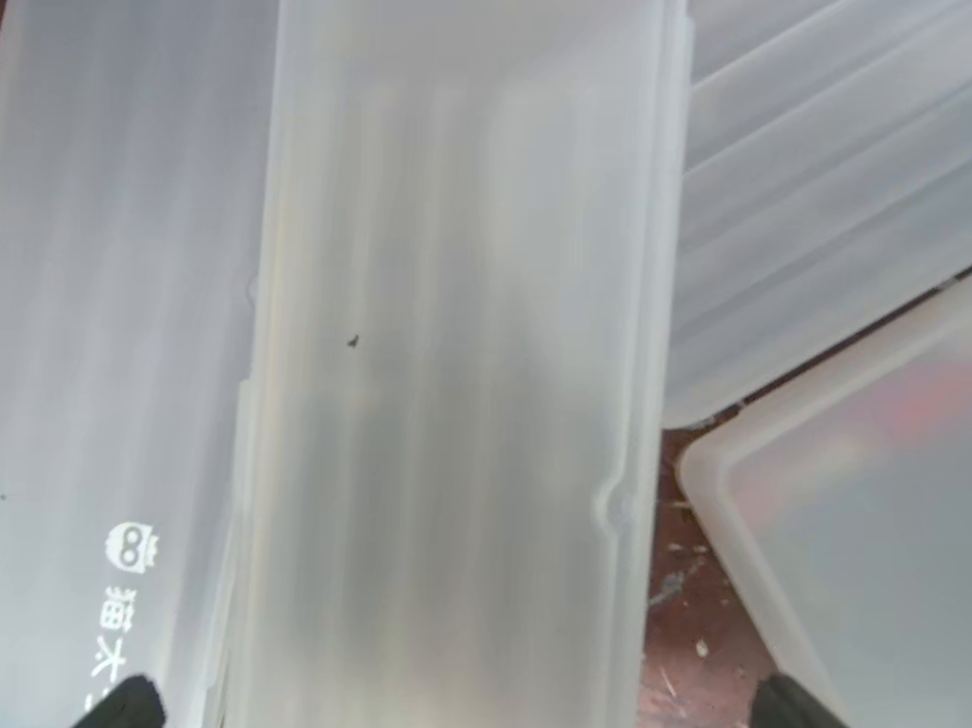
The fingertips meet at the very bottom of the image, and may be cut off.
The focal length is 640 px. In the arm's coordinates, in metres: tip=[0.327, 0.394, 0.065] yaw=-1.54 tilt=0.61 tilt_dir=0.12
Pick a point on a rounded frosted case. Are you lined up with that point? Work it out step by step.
Rounded frosted case: at (464, 374)
Where the gripper would land if it went straight down: (460, 671)
Offset right in the image ≈ 0.000 m
Offset up in the image ≈ 0.047 m
Image right, in the arm's axes = (cos(yaw), sin(yaw)) = (cos(-1.54), sin(-1.54)) = (0.031, -1.000)
Image up, in the arm's axes = (-sin(yaw), cos(yaw)) = (1.000, 0.031)
Move = offset right * image right + offset up * image up = 0.000 * (0.031, -1.000) + 0.047 * (1.000, 0.031) = (0.047, 0.001) m
Goal = tip + move = (0.327, 0.394) + (0.047, 0.001) = (0.374, 0.395) m
Distance to move = sqrt(0.047^2 + 0.001^2) = 0.047 m
Lined up (within 0.02 m)? 0.047 >= 0.02, so no
